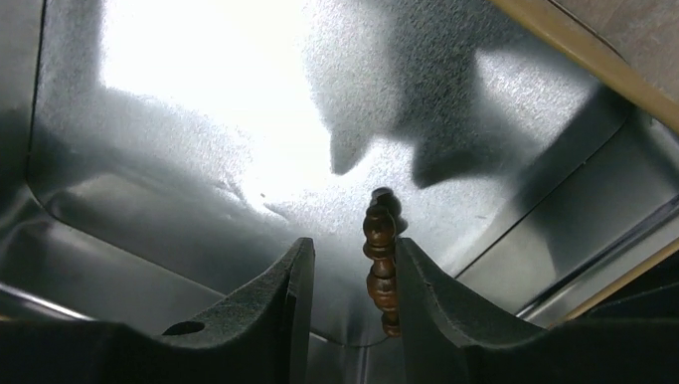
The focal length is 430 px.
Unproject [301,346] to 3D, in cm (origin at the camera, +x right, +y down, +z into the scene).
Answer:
(-0.9, 3.9, 10.8)

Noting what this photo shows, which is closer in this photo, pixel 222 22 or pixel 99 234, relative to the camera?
pixel 222 22

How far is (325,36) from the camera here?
13.8 centimetres

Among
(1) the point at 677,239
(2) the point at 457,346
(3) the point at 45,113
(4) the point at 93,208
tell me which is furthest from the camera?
(4) the point at 93,208

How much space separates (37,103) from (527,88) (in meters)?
0.178

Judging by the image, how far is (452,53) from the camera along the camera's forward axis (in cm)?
13.4

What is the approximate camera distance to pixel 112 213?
19.7 centimetres

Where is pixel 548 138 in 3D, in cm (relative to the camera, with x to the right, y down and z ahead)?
(7.2, -1.8, 14.5)

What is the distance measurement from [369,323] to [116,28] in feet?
0.537

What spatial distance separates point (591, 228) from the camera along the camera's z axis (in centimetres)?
12.6

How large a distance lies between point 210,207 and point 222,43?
2.82 inches

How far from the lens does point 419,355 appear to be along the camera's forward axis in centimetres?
8.7

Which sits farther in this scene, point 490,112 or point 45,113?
point 45,113

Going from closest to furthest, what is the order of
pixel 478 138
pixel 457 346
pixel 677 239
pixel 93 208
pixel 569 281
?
pixel 457 346 < pixel 677 239 < pixel 569 281 < pixel 478 138 < pixel 93 208

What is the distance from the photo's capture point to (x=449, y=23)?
0.424 feet

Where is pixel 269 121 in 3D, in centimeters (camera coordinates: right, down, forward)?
(-2.5, -2.5, 15.9)

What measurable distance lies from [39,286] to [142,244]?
43 millimetres

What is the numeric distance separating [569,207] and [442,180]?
0.145 ft

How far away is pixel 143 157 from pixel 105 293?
0.205ft

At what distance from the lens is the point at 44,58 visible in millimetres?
157

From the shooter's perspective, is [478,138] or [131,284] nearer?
[478,138]

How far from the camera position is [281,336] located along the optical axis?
83 millimetres

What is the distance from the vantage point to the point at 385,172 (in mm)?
163
